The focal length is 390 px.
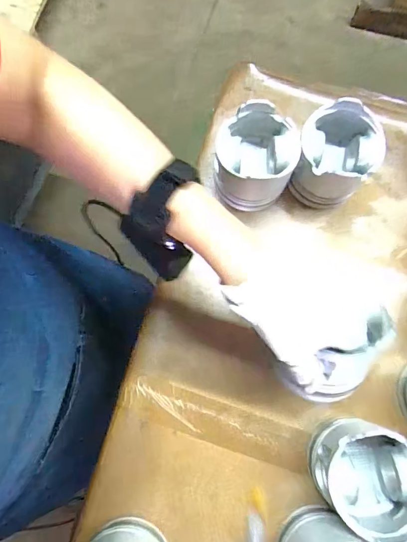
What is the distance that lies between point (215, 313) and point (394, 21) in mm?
1614

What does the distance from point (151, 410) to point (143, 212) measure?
9.47 inches

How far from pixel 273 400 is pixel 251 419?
3.2 cm

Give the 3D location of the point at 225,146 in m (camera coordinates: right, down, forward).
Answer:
(0.024, -0.138, 0.427)

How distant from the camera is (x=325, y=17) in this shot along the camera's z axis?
1.510m

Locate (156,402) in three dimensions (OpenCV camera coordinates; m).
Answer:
(-0.052, 0.146, 0.429)

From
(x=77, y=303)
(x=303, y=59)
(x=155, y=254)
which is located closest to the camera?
(x=155, y=254)

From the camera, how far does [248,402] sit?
17.15 inches

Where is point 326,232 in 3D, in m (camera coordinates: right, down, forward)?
(0.153, -0.047, 0.480)

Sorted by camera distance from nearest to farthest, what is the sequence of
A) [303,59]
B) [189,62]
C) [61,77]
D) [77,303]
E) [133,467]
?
[61,77]
[133,467]
[77,303]
[189,62]
[303,59]

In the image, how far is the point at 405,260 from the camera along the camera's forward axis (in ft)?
1.559

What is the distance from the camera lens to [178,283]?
453 millimetres

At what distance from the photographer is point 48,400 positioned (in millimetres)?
357

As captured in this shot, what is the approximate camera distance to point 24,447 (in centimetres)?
33.6

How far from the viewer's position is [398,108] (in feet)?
1.663

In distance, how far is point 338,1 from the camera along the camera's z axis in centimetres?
147.1

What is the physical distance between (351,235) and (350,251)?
21mm

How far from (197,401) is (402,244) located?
1.027 ft

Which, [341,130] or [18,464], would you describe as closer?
[18,464]

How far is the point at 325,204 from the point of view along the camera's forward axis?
1.565 feet

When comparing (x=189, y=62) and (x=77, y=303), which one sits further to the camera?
(x=189, y=62)

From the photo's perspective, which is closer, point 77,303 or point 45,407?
point 45,407

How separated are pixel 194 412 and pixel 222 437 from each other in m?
0.040
